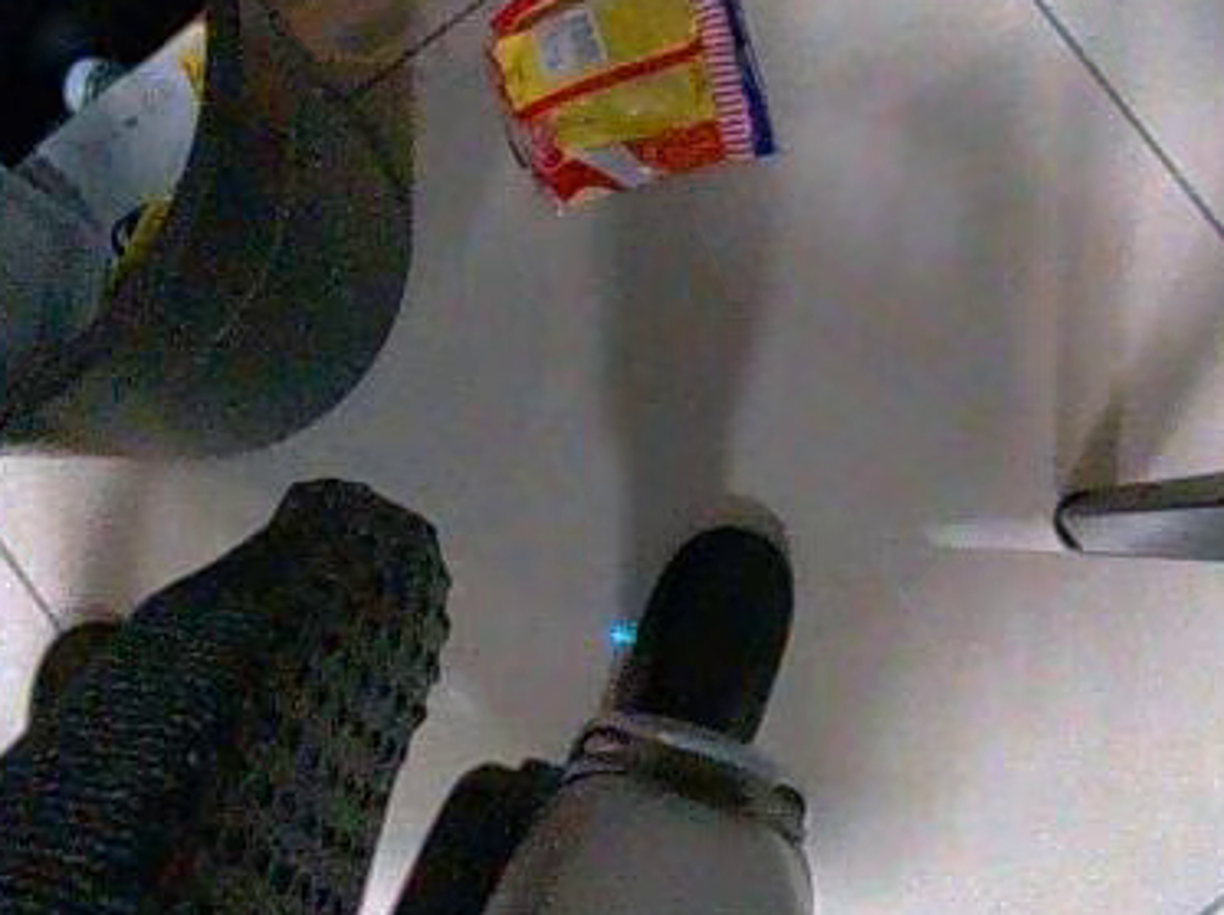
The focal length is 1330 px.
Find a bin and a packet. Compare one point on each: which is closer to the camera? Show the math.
Bin: pixel (237, 224), depth ≈ 41.3 cm
Packet: pixel (628, 70), depth ≈ 58.7 cm
Depths: 41.3 < 58.7
Closer: bin
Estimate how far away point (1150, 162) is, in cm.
61.2
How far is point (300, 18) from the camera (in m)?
0.61
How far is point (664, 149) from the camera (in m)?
0.60
